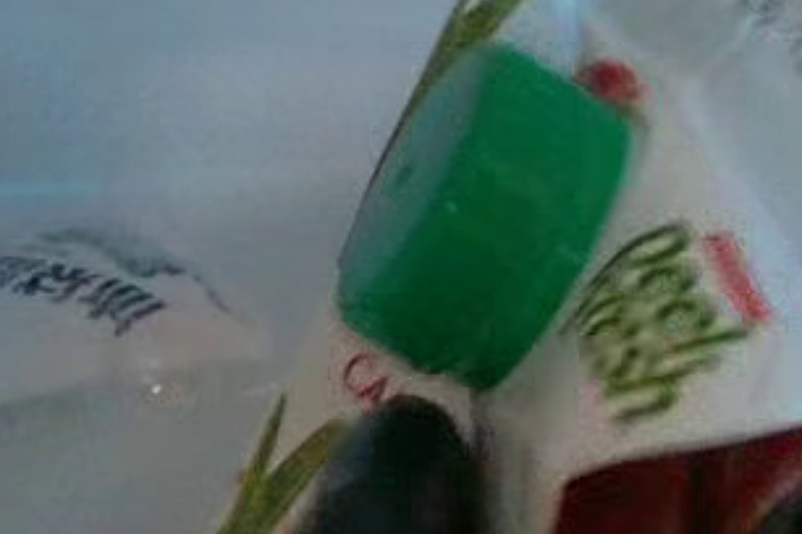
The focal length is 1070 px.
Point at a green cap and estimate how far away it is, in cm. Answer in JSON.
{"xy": [491, 192], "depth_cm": 7.8}
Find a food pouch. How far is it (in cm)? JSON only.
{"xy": [680, 229], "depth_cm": 7.8}
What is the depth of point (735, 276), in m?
0.074
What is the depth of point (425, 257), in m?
0.080
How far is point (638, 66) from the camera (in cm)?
9.1
